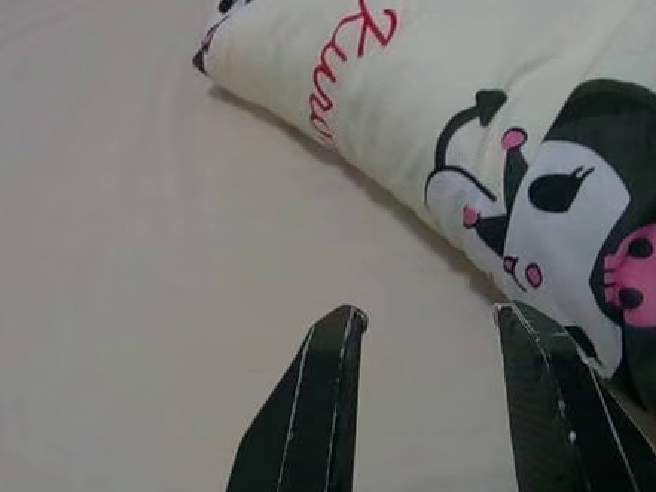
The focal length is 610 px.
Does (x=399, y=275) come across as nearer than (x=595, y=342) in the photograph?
No

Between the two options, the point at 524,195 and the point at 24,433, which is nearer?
the point at 524,195

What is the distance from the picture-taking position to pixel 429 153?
311 millimetres

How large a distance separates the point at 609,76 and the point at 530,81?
37mm

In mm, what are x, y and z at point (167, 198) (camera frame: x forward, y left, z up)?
(476, 121, 36)

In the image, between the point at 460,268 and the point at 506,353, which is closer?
the point at 506,353

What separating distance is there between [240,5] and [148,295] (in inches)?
9.84

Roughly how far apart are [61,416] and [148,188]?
7.42 inches

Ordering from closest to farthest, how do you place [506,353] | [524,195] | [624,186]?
[506,353]
[624,186]
[524,195]

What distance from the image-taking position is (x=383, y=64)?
347 millimetres

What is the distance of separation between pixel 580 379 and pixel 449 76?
25.3cm

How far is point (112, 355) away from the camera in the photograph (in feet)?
1.275

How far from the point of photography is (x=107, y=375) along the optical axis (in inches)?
14.96

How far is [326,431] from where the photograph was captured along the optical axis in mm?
77

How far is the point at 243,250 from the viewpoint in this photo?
1.370 feet

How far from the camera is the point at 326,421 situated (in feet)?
0.257

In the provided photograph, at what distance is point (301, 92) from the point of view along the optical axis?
41.4 centimetres

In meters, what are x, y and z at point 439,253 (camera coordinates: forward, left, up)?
(0.366, -0.068, -0.005)

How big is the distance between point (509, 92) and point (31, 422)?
32.4cm

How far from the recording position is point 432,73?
1.046 ft

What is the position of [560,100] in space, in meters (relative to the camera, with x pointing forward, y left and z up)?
(0.266, -0.106, 0.066)

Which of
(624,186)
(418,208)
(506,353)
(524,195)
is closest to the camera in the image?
(506,353)

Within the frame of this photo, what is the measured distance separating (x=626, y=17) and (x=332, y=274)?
21.6 cm
